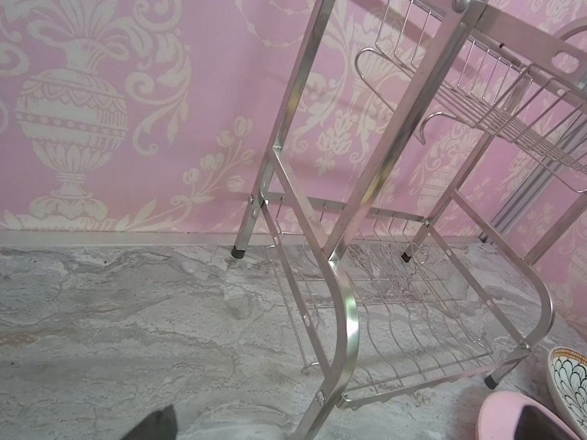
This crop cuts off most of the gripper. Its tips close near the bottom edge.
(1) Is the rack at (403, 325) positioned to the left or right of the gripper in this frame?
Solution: right
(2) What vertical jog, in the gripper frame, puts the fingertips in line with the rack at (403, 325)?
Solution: Move the gripper 25.3 centimeters down.
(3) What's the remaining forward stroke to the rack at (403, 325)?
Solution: 32.1 centimeters more.
